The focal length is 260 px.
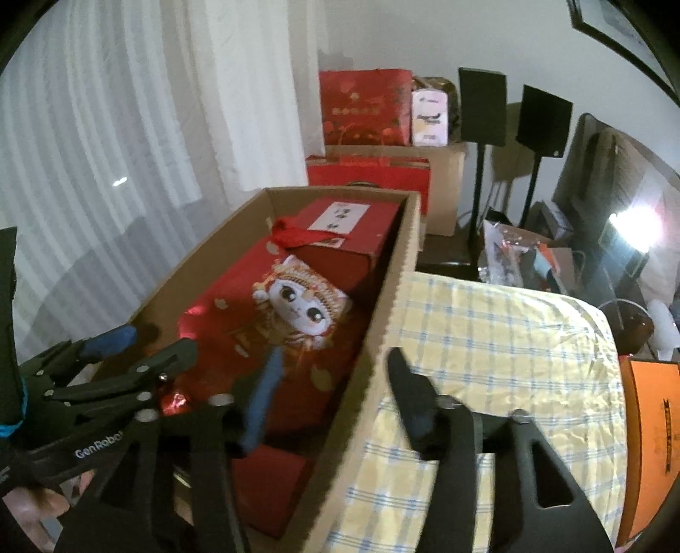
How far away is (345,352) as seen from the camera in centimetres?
25.0

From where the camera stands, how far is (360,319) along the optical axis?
274 millimetres

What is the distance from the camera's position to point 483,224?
62.3cm

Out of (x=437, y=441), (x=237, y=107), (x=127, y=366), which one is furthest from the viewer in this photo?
(x=237, y=107)

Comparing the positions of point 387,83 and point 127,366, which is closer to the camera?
point 127,366

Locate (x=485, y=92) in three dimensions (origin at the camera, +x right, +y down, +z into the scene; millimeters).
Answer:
(397, -492, 459)

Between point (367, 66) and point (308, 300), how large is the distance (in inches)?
34.43

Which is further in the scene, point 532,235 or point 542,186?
point 542,186

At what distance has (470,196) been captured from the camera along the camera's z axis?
0.93 metres

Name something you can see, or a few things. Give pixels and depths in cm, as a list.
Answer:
- cardboard box (383, 306): 18.1 cm

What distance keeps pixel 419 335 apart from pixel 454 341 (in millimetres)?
43

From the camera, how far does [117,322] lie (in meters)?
0.36

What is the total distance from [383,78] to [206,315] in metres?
0.61

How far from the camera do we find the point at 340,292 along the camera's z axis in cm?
28.4

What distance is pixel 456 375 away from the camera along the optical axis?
0.24 meters

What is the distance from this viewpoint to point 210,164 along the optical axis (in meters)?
0.33

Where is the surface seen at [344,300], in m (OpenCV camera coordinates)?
(0.012, 0.020, 0.279)

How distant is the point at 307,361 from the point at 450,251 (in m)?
0.58
